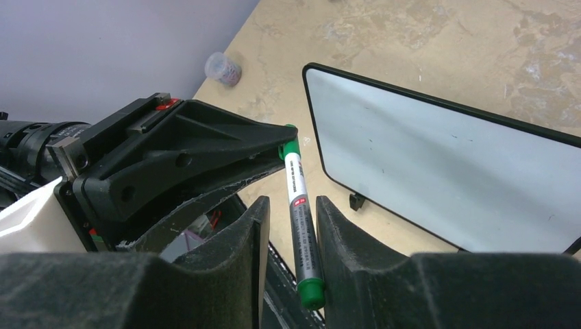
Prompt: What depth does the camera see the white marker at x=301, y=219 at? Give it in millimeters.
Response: approximately 134 mm

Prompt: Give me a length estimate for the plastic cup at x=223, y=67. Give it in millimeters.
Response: approximately 78 mm

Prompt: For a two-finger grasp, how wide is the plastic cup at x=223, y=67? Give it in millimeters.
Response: approximately 55 mm

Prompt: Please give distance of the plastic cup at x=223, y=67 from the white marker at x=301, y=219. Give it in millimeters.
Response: approximately 571 mm

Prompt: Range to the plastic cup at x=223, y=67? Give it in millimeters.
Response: approximately 628 mm

